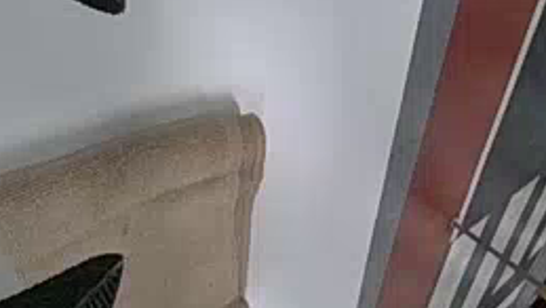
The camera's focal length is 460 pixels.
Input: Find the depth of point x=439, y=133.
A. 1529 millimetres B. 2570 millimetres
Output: B
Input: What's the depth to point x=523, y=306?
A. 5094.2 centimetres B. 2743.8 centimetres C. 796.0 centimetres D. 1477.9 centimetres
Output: C
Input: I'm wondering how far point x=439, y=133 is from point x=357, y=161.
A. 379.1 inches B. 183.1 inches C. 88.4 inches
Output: C
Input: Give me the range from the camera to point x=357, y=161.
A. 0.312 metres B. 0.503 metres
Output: B
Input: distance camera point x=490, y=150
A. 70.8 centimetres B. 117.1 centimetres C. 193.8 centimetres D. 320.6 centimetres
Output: D
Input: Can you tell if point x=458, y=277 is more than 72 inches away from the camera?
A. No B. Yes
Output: B
